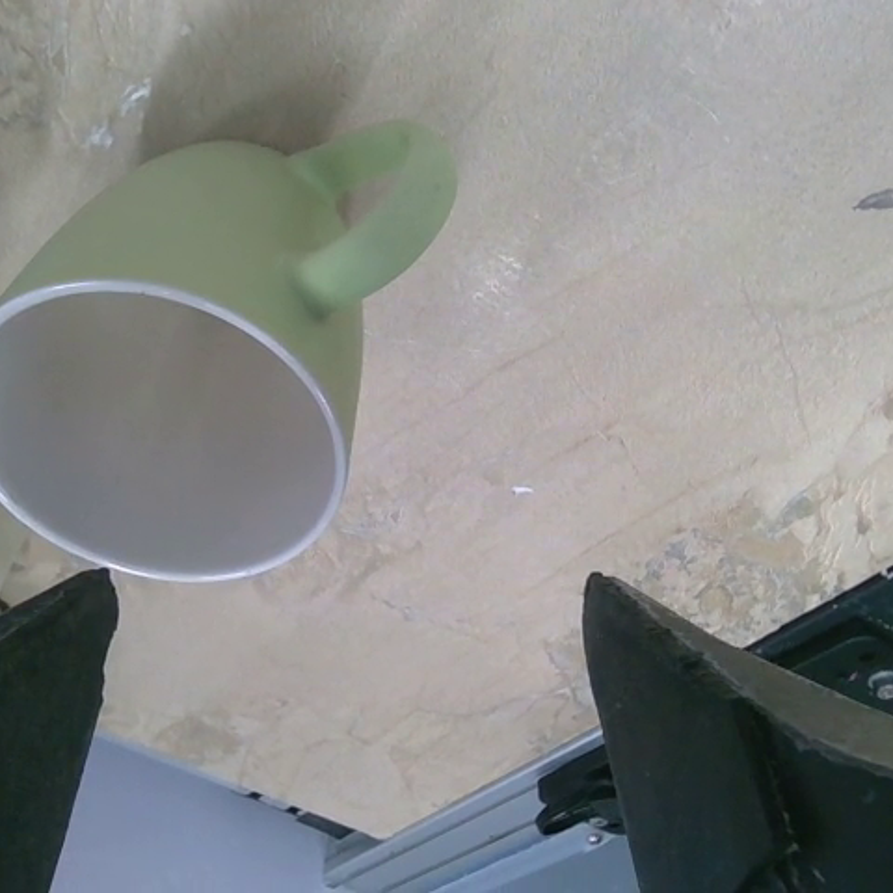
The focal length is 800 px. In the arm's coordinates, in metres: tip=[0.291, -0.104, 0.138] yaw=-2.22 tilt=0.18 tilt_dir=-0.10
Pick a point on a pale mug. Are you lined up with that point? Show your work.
Pale mug: at (92, 408)
Spot straight below the gripper: (403, 270)
Offset right in the image ≈ -0.072 m
Offset up in the image ≈ -0.006 m
Image right, in the arm's axes = (cos(yaw), sin(yaw)) = (cos(-2.22), sin(-2.22)) = (-0.605, -0.797)
Image up, in the arm's axes = (-sin(yaw), cos(yaw)) = (0.797, -0.605)
Move = offset right × image right + offset up × image up = -0.072 × (-0.605, -0.797) + (-0.006) × (0.797, -0.605) = (0.039, 0.061) m
New position = tip + move = (0.291, -0.104) + (0.039, 0.061) = (0.330, -0.043) m
Length of the move = √(0.039² + 0.061²) = 0.072 m
Lined up (within 0.02 m)? 0.072 ≥ 0.02, so no
